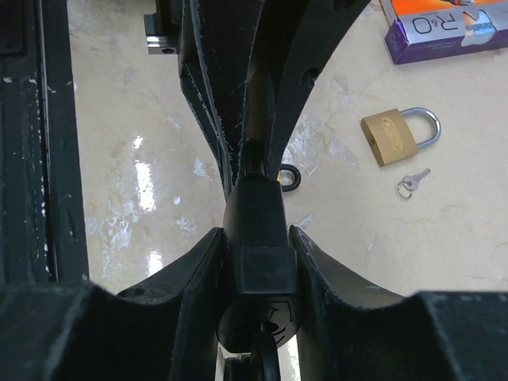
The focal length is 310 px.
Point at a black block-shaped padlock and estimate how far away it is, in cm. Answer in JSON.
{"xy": [258, 274], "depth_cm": 9.3}
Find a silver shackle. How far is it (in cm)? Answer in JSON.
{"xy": [437, 126], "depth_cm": 40.8}
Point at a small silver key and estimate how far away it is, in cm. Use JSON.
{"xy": [413, 184], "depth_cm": 39.5}
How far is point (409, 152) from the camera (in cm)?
39.0
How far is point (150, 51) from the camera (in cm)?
15.8
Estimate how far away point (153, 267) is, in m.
0.351
